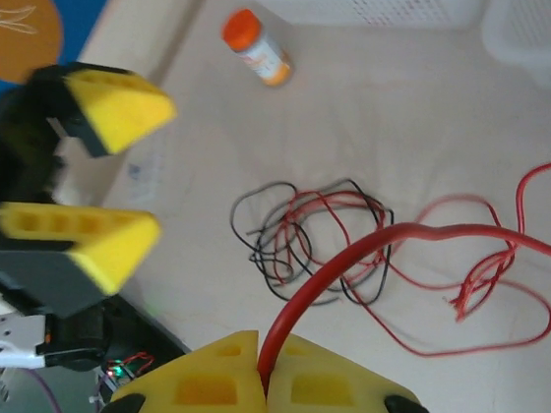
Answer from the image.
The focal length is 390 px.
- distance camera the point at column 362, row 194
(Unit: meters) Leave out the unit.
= 0.454
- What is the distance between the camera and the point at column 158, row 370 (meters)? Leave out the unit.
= 0.071
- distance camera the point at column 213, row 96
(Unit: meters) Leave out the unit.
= 0.653
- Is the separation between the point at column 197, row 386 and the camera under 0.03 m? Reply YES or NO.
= NO.
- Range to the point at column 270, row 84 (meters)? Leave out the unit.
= 0.576
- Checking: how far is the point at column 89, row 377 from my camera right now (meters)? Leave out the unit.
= 0.605
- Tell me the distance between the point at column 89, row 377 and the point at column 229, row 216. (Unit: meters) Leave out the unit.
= 0.357
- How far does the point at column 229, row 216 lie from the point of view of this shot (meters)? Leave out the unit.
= 0.551
